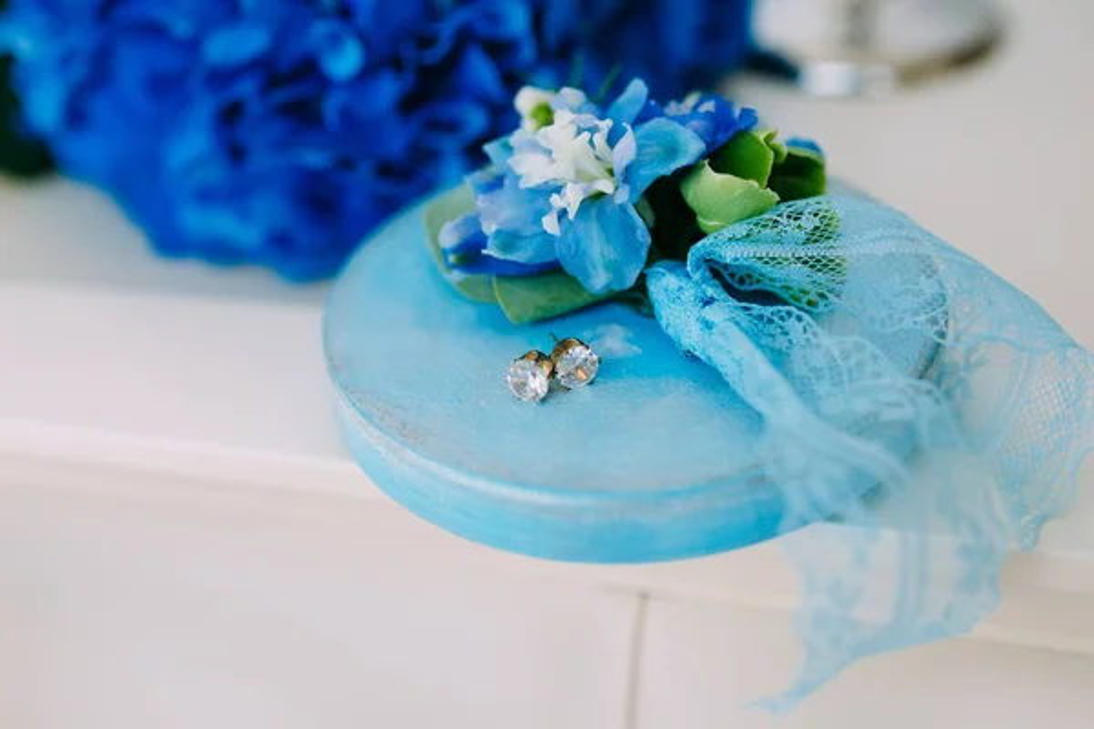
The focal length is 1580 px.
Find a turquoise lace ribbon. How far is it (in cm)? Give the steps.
Position in the image: (887, 412)
Edges: (788, 205), (981, 616)
Apparent size = √((981 - 788)² + (616 - 205)²) = 454 px
True size ≈ 6.8 cm
Depth = focal length · true size / apparent size = 1580 · 6.8 / 454 = 23.7 cm
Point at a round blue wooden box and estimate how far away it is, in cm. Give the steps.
Position in the image: (555, 447)
Edges: (325, 343), (861, 491)
Apparent size = √((861 - 325)² + (491 - 343)²) = 556 px
True size ≈ 8.4 cm
Depth = focal length · true size / apparent size = 1580 · 8.4 / 556 = 23.9 cm
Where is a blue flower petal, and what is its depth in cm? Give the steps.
Position in the image: (474, 252)
Edges: (438, 236), (555, 268)
Apparent size = √((555 - 438)² + (268 - 236)²) = 121 px
True size ≈ 2.0 cm
Depth = focal length · true size / apparent size = 1580 · 2.0 / 121 = 26.1 cm
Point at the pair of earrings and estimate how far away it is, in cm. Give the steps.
Position in the image: (553, 369)
Edges: (509, 383), (597, 356)
Apparent size = √((597 - 509)² + (383 - 356)²) = 92 px
True size ≈ 1.4 cm
Depth = focal length · true size / apparent size = 1580 · 1.4 / 92 = 24.0 cm
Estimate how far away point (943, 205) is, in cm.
33.4
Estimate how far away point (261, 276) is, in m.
0.335
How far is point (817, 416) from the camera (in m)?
0.227
